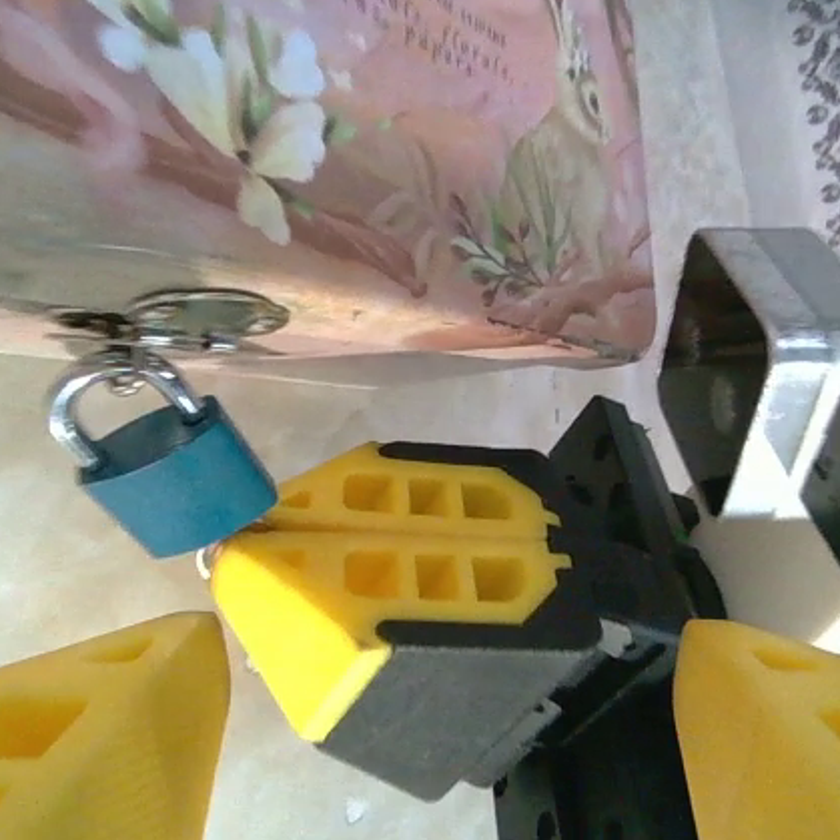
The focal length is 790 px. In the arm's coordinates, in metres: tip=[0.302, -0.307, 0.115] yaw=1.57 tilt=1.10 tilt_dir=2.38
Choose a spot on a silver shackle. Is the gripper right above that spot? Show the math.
Silver shackle: pixel (113, 363)
Spot straight below the gripper: (31, 617)
Gap right in the picture ≈ -0.021 m (as if seen from straight overhead; perspective puts the point's pixel right of the landing spot)
Gap up in the picture ≈ 0.038 m
Picture right, in the arm's axes = (cos(yaw), sin(yaw)) = (cos(1.57), sin(1.57)) = (0.001, 1.000)
Picture up, in the arm's axes = (-sin(yaw), cos(yaw)) = (-1.000, 0.001)
Move = gap right × picture right + gap up × picture up = -0.021 × (0.001, 1.000) + 0.038 × (-1.000, 0.001) = (-0.038, -0.021) m
Goal = tip + move = (0.302, -0.307) + (-0.038, -0.021) = (0.264, -0.328) m
Distance to move = √((-0.038)² + (-0.021)²) = 0.043 m
Lined up (within 0.02 m)? 0.043 ≥ 0.02, so no
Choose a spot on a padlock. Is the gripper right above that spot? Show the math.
Padlock: pixel (175, 474)
Spot straight below the gripper: (31, 617)
Gap right in the picture ≈ -0.005 m (as if seen from straight overhead; perspective puts the point's pixel right of the landing spot)
Gap up in the picture ≈ 0.024 m
Picture right, in the arm's axes = (cos(yaw), sin(yaw)) = (cos(1.57), sin(1.57)) = (0.001, 1.000)
Picture up, in the arm's axes = (-sin(yaw), cos(yaw)) = (-1.000, 0.001)
Move = gap right × picture right + gap up × picture up = -0.005 × (0.001, 1.000) + 0.024 × (-1.000, 0.001) = (-0.024, -0.005) m
Goal = tip + move = (0.302, -0.307) + (-0.024, -0.005) = (0.278, -0.312) m
Distance to move = √((-0.024)² + (-0.005)²) = 0.025 m
Lined up (within 0.02 m)? 0.025 ≥ 0.02, so no
